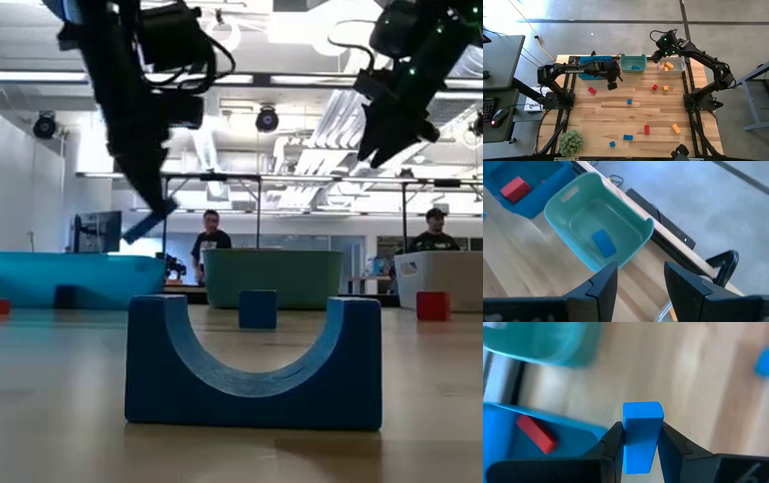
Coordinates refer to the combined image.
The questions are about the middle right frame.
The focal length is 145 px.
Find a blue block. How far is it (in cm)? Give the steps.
Location: (603, 243)
Opposite edges: (597, 231), (611, 255)
Size in the image = sqrt((611 - 597)^2 + (255 - 231)^2) = 28 px
Actual size: about 6.8 cm
Depth = focal length * actual size / size in the image = 145 * 6.8 / 28 = 35.2 cm
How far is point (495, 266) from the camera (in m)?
0.35
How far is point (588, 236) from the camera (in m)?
0.35
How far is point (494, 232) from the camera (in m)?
0.38
